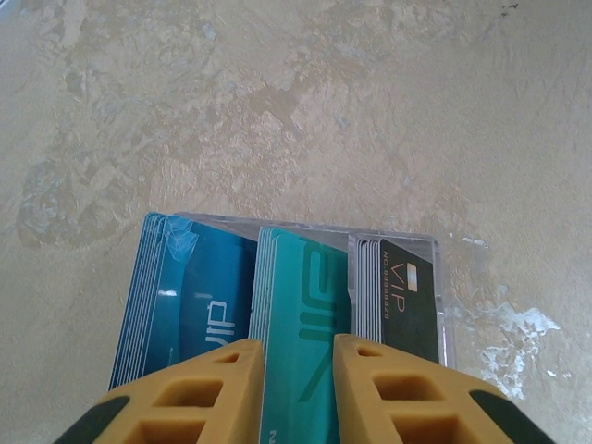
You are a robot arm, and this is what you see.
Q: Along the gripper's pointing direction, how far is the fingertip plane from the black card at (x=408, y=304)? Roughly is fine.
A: 4 cm
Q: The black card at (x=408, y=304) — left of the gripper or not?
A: Nope
